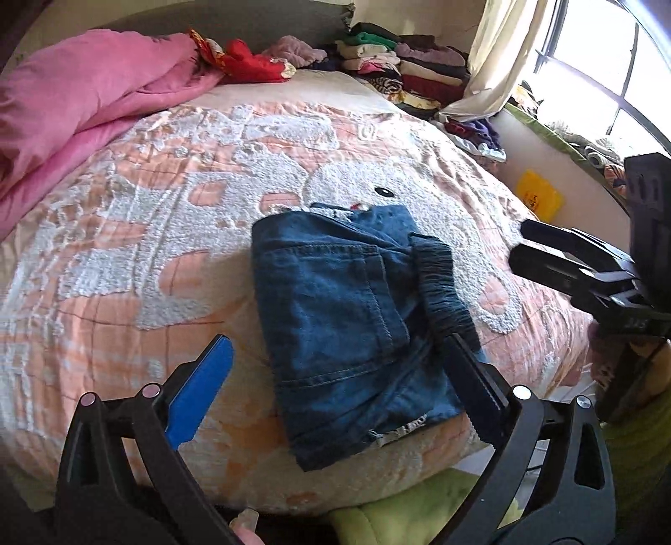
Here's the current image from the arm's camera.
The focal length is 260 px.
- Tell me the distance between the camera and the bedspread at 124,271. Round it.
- Its depth is about 19 centimetres.
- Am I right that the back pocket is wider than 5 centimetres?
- Yep
